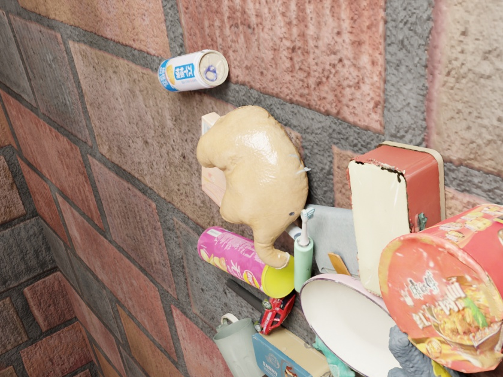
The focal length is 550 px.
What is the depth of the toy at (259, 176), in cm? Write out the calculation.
Opposite edges: (217, 120), (288, 263)
Actual span parallel to the image plane ≈ 21.6 cm
Apparent span = √((288 - 217)² + (263 - 120)²) = 160 px
Depth = focal length × actual span / apparent span = 550 × 21.6 / 160 = 74.2 cm
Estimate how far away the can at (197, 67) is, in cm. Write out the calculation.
Opposite edges: (159, 80), (228, 64)
Actual span parallel to the image plane ≈ 10.7 cm
Apparent span = √((228 - 159)² + (80 - 64)²) = 71 px
Depth = focal length × actual span / apparent span = 550 × 10.7 / 71 = 82.9 cm
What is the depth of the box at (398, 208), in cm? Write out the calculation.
Opposite edges: (363, 155), (380, 295)
Actual span parallel to the image plane ≈ 15.3 cm
Apparent span = √((380 - 363)² + (295 - 155)²) = 141 px
Depth = focal length × actual span / apparent span = 550 × 15.3 / 141 = 59.7 cm
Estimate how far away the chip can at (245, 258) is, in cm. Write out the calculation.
Opposite edges: (197, 242), (293, 282)
Actual span parallel to the image plane ≈ 17.5 cm
Apparent span = √((293 - 197)² + (282 - 242)²) = 104 px
Depth = focal length × actual span / apparent span = 550 × 17.5 / 104 = 92.5 cm
